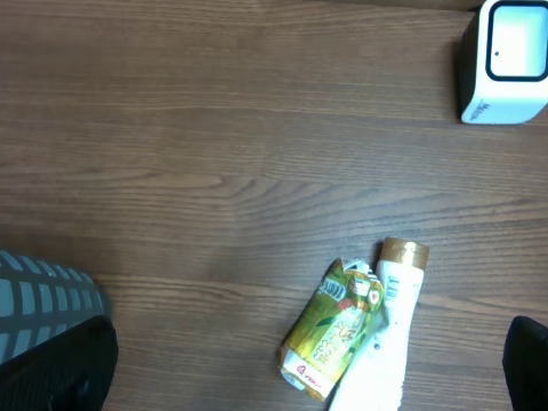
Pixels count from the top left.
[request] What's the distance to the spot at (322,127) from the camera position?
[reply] 0.453m
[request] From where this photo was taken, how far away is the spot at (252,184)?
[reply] 0.443m
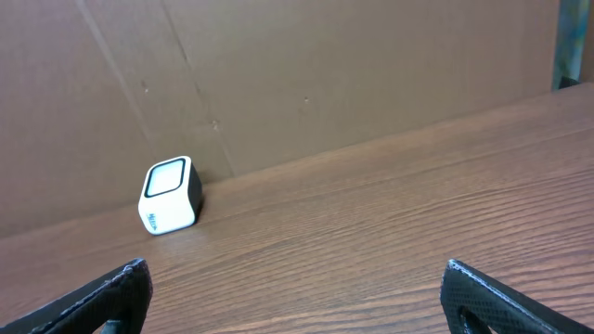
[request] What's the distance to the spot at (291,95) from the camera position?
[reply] 0.598m
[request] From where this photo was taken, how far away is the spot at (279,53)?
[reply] 0.565m
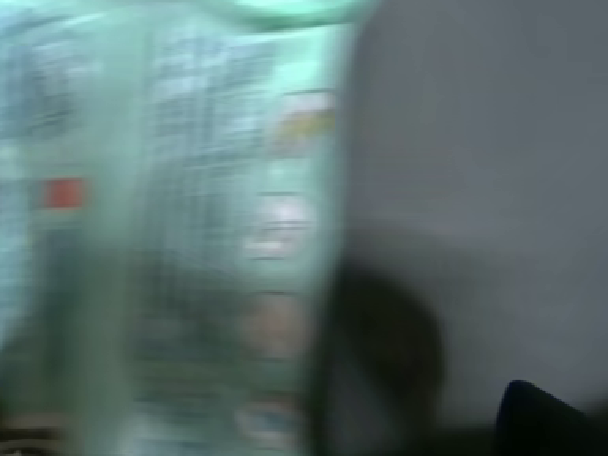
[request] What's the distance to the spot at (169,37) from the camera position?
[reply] 0.088m
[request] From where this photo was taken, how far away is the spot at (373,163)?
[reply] 0.120m
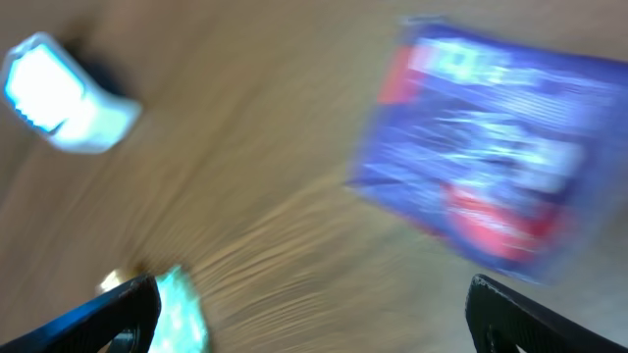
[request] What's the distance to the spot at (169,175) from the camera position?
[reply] 0.406m
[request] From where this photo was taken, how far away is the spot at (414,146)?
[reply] 0.243m
